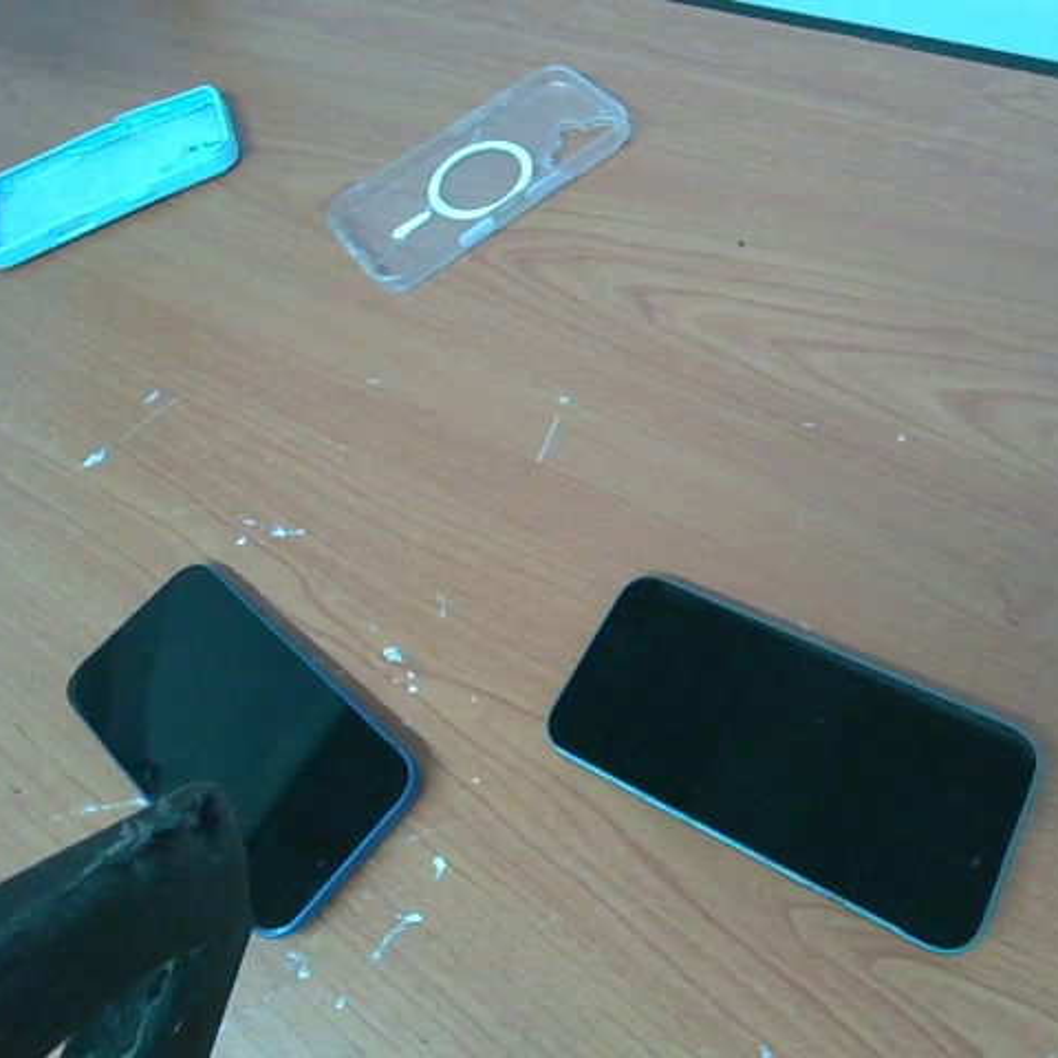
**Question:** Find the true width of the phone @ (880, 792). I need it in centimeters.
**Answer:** 7.1 cm

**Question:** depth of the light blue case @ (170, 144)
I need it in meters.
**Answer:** 0.497 m

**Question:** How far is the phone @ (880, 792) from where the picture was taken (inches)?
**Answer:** 10.3 in

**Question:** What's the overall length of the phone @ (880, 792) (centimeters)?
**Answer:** 14.6 cm

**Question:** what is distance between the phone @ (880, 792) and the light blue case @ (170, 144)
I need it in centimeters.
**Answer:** 51.8 cm

